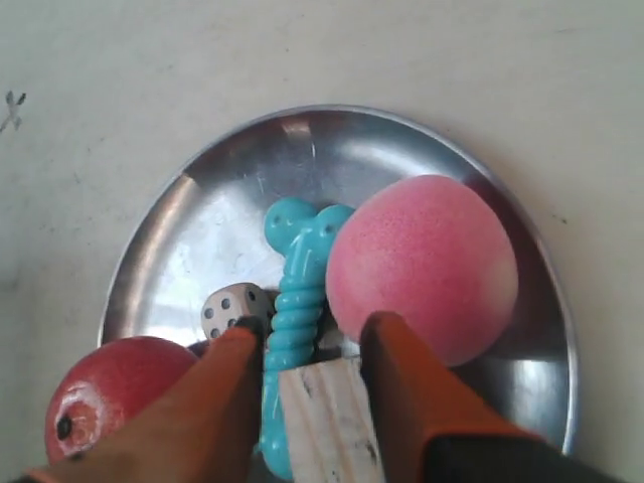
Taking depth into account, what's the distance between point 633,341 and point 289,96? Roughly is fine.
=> 219mm
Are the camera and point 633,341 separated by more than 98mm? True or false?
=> True
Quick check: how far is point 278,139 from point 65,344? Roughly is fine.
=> 210mm
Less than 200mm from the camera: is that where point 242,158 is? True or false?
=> False
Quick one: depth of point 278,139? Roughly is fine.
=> 288mm
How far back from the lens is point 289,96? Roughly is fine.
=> 306mm
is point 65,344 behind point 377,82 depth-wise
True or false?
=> True
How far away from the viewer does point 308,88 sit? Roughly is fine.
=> 301mm
